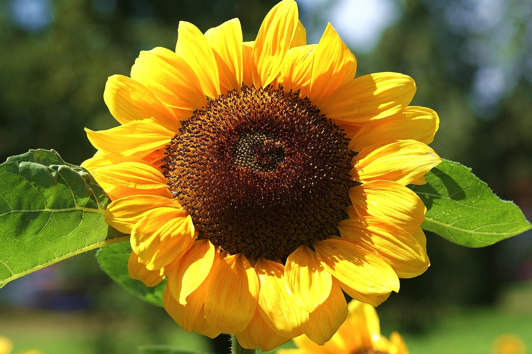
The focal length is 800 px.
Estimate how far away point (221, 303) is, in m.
0.30
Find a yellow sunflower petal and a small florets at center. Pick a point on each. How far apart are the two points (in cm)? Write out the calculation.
Yellow sunflower petal: at (370, 97), depth ≈ 33.4 cm
Small florets at center: at (260, 173), depth ≈ 33.7 cm
Gap in the image plane ≈ 5.6 cm
Depth gap = 33.7 - 33.4 = 0.3 cm
Total distance = √(gap in the image plane² + depth gap²) = √(5.6² + 0.3²) = 5.6 cm
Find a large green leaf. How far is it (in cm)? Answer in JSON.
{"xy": [121, 275], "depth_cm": 38.3}
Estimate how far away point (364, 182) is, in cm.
32.8
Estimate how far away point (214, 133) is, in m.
0.35
